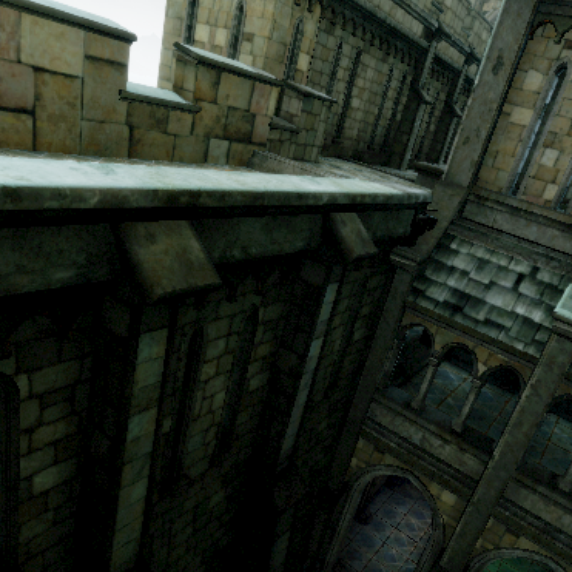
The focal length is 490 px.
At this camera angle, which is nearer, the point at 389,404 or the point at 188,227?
the point at 188,227

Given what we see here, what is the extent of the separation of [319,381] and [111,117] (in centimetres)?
570

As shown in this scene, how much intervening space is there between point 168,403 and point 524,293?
691cm

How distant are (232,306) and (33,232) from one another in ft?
9.45

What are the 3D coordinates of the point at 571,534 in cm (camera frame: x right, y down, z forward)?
(544, 473, 870)

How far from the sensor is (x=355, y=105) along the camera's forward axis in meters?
15.3

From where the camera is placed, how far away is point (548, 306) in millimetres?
8923

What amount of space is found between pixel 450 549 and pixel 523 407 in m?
3.75

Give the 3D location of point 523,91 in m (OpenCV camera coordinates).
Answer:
(4.56, -3.68, 9.47)

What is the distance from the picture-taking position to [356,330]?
987 cm

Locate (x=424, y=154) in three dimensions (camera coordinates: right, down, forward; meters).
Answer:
(5.86, -5.40, 20.76)

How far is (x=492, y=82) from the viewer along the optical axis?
31.3 feet

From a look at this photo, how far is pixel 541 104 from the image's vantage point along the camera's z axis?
9.30m

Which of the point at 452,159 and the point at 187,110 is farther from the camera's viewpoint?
the point at 452,159

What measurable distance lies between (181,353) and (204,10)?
1003 centimetres

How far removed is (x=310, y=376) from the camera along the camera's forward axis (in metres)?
7.85

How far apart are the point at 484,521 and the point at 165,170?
9.05 meters

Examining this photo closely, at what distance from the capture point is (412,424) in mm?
10357

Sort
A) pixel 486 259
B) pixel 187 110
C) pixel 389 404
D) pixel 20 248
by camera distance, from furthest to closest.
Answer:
pixel 389 404 > pixel 486 259 > pixel 187 110 > pixel 20 248

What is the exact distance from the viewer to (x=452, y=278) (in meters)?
9.83

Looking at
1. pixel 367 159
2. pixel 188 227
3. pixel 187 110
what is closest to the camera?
pixel 188 227

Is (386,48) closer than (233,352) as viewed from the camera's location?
No

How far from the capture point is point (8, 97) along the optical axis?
6.84m
